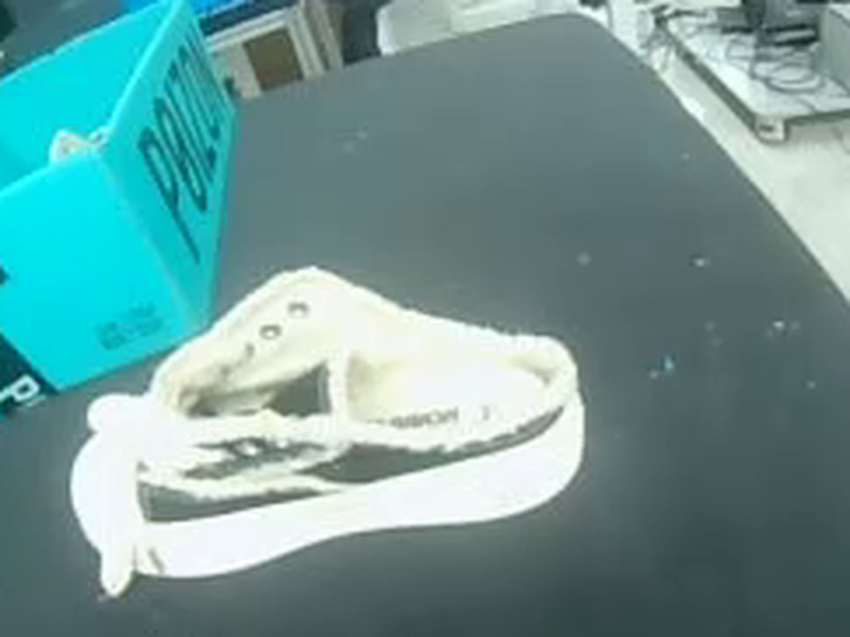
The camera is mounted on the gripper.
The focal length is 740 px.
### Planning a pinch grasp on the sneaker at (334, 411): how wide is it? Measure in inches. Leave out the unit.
5

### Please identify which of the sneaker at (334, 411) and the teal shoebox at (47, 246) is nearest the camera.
sneaker

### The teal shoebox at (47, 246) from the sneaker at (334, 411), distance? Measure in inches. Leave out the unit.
10

